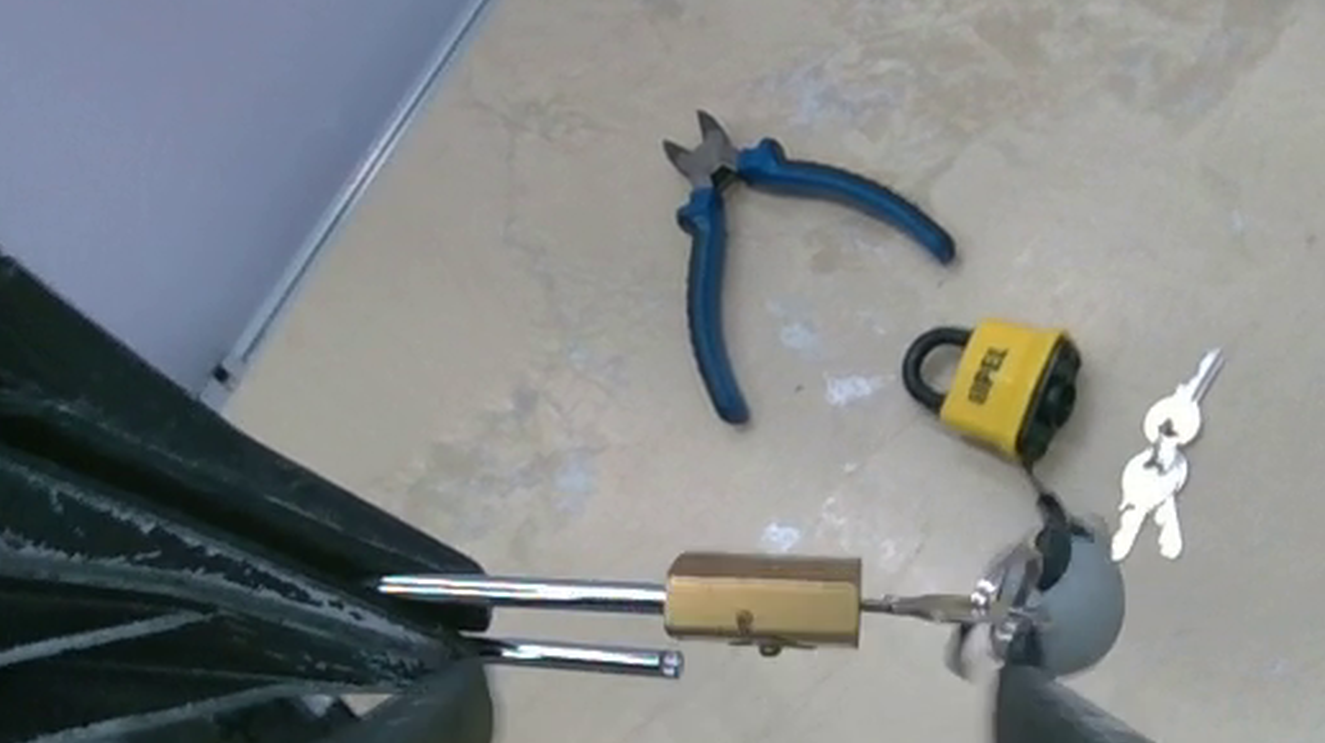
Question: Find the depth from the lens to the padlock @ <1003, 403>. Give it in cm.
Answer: 40.4 centimeters

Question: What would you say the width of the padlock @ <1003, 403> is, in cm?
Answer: 4.4 centimeters

